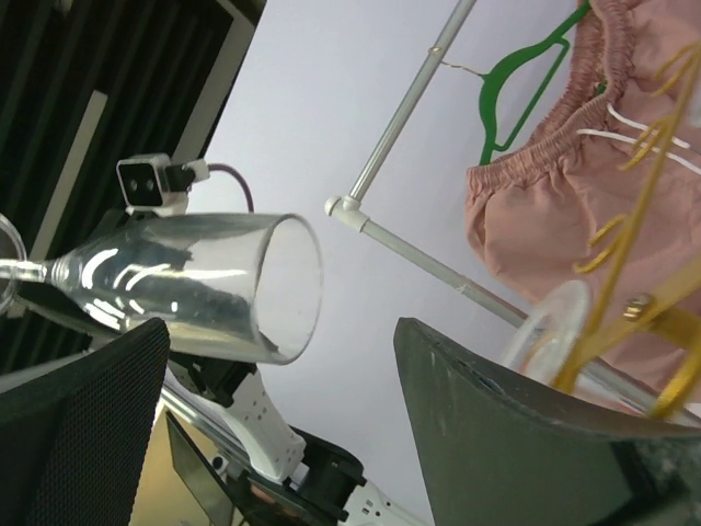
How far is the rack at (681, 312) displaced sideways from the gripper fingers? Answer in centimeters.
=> 11.2 right
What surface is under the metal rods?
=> A plain white surface
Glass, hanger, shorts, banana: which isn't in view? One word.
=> Banana
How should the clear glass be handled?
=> Gently, by its stem
